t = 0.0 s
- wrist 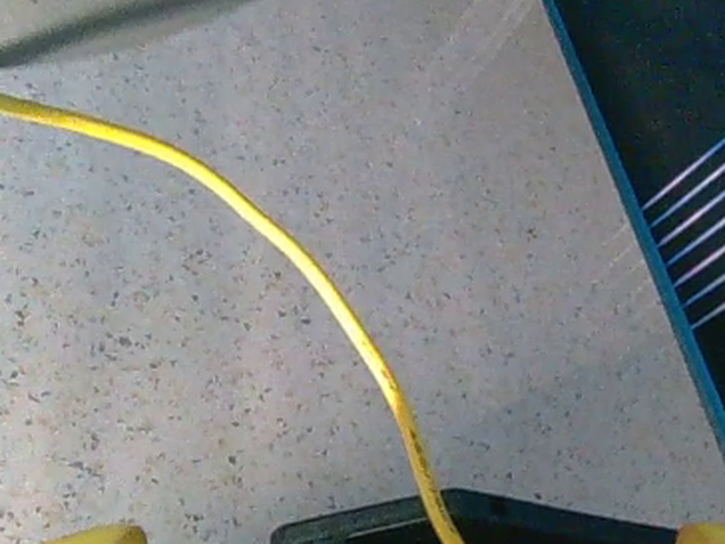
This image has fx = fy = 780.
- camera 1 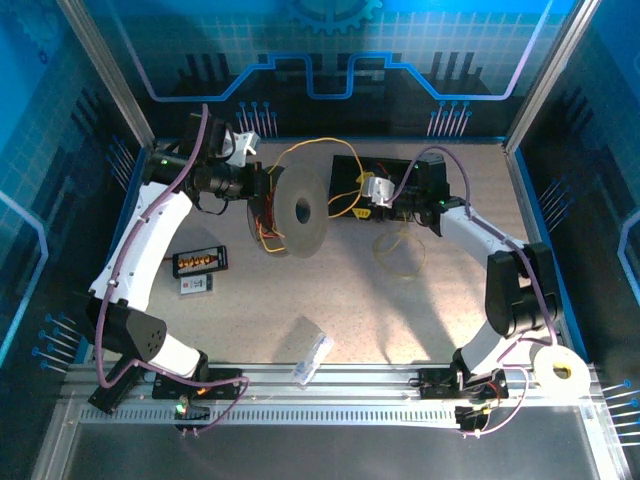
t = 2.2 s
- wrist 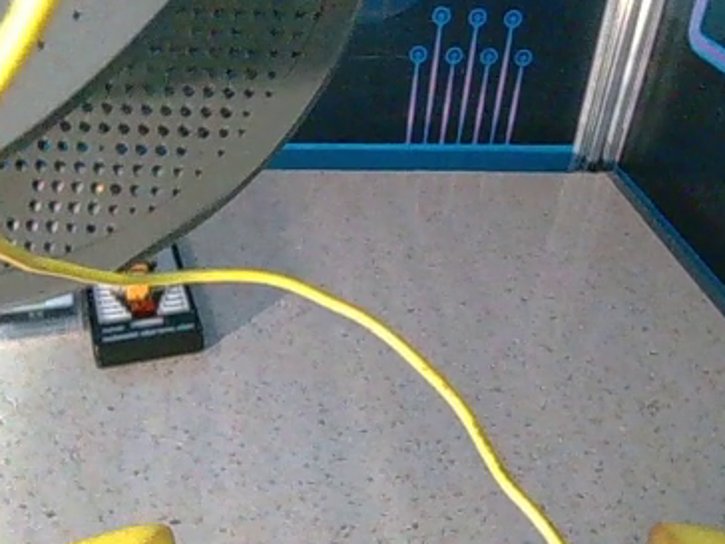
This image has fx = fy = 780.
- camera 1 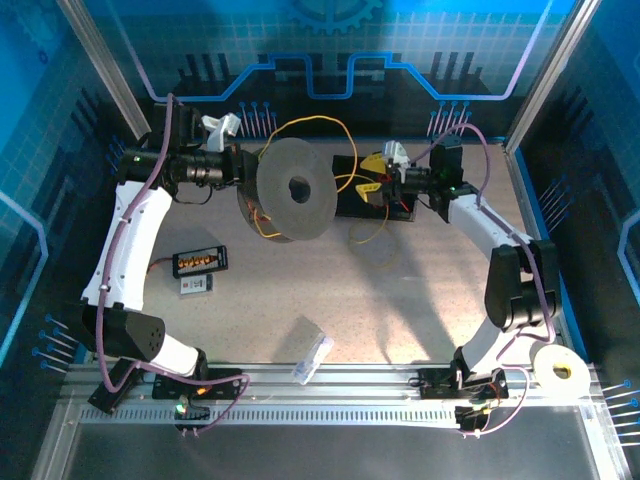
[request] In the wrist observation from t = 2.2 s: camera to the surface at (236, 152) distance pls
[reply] Roughly 16.6 centimetres
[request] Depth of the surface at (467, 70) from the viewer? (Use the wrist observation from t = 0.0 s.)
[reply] Roughly 57.4 centimetres
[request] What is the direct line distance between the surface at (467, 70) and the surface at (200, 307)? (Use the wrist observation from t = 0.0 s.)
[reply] Roughly 32.3 centimetres
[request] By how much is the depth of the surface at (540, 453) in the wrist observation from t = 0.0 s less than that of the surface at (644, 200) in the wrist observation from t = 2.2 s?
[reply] 37.2 centimetres
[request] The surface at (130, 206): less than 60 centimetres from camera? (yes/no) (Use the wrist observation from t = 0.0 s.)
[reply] Yes
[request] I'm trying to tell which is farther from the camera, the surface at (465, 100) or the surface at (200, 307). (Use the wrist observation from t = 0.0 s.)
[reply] The surface at (465, 100)
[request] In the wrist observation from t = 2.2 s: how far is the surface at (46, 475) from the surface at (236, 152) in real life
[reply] Roughly 32.1 centimetres
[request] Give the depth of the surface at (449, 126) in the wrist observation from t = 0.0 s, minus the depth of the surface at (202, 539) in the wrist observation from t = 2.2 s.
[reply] 12.2 centimetres
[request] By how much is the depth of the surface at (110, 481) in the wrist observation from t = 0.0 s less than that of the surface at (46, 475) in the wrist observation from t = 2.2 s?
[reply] 14.4 centimetres
